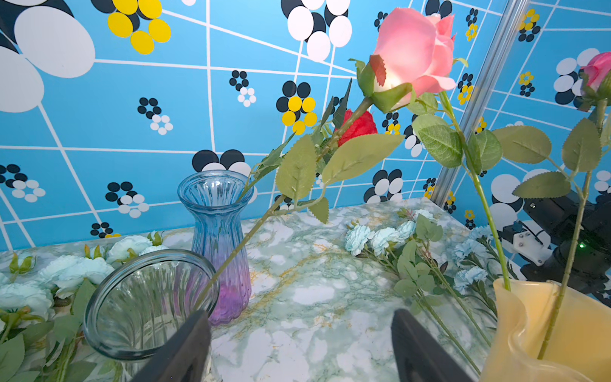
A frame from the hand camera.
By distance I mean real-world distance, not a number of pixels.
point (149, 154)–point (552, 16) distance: 97.5 centimetres.
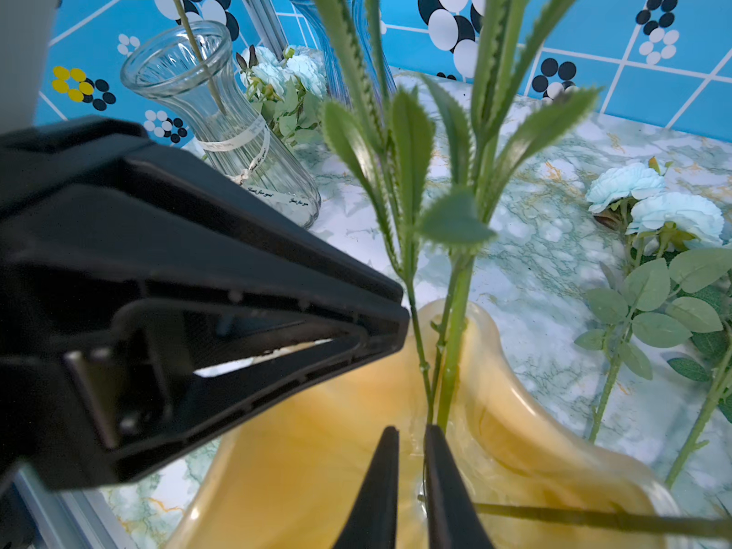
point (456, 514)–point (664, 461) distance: 31.1 centimetres.
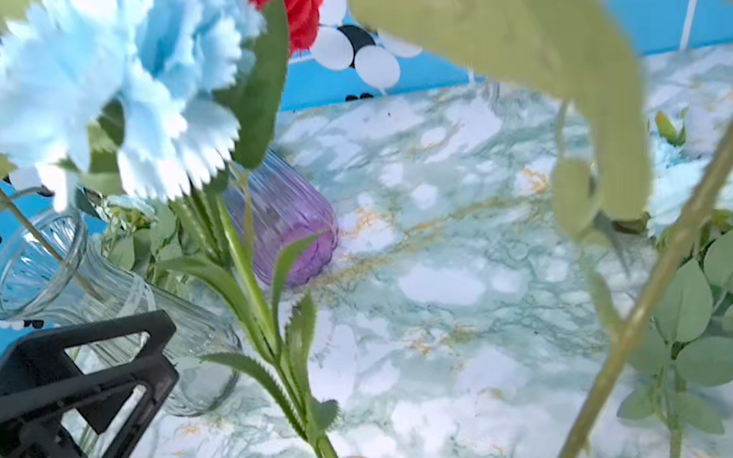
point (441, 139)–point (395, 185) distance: 6.7 centimetres.
